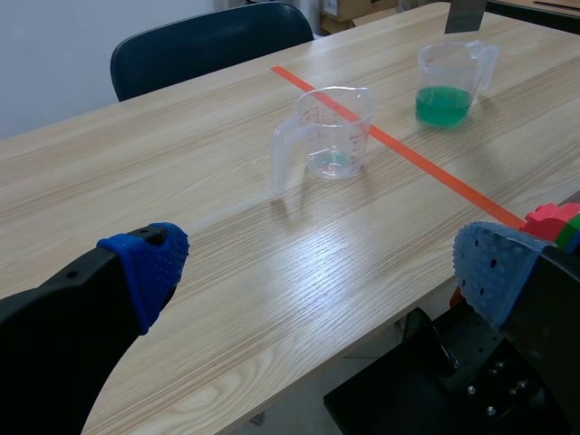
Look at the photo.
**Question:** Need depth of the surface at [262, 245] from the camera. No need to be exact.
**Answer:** Approximately 38 centimeters.

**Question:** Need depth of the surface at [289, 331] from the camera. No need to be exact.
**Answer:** Approximately 31 centimeters.

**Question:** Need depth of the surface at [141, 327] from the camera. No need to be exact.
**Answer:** Approximately 9 centimeters.

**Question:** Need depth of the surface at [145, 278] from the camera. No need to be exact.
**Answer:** Approximately 9 centimeters.

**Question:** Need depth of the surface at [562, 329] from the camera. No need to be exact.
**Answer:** Approximately 7 centimeters.

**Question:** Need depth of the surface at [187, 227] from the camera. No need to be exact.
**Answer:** Approximately 41 centimeters.

